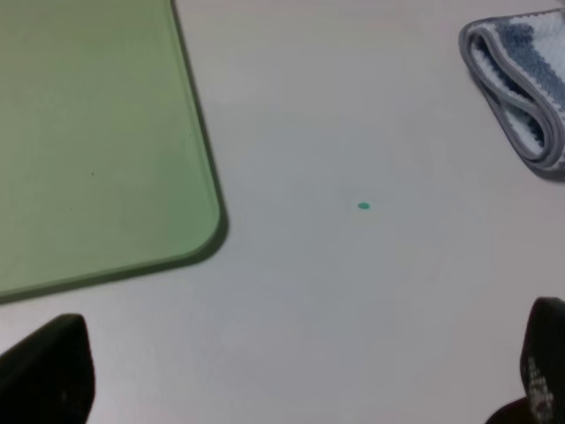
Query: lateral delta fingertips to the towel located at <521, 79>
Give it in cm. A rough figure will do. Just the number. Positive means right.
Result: +18
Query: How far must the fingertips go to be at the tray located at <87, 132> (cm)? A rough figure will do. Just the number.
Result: 34
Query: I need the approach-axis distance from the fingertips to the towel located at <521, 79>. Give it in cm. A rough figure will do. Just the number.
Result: 33
